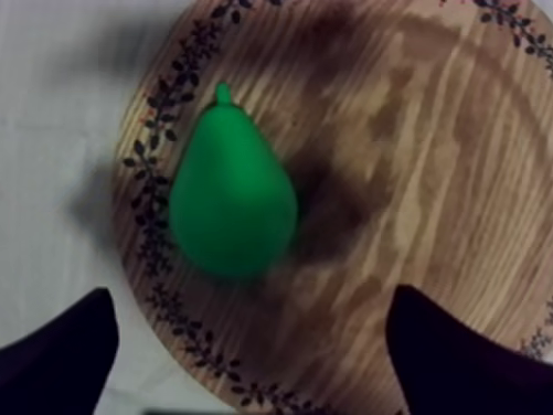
If I'm looking through this camera, how far away is the surface at (516, 136)?
0.222 m
Give the depth of the surface at (16, 159) relative to the camera.
0.238 m
I need to know: is the surface at (488, 74) over 0.4 m from the camera? (yes/no)
no
what depth is the surface at (433, 34) at
0.214 m
What is the depth value of the surface at (187, 123)?
0.224 m
How far is the surface at (80, 88) from me, looking through this camera?
0.229 m
Does the surface at (532, 110) lie beyond 0.1 m of the camera? (yes/no)
yes
